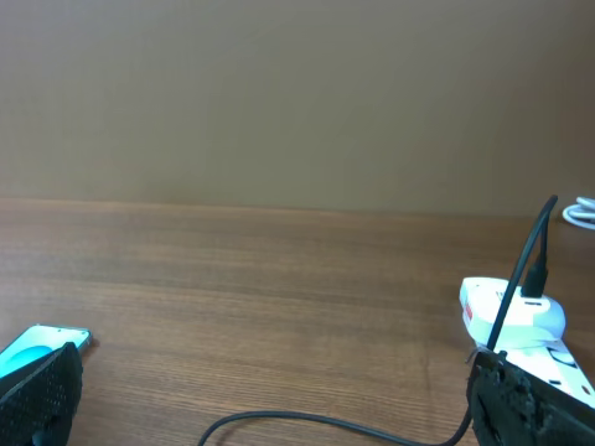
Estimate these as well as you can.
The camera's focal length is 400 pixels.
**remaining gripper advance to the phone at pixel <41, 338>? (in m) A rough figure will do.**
0.22

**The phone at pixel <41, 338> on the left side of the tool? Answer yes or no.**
yes

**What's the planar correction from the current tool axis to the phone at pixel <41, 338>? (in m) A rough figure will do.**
left by 0.22, down by 0.18

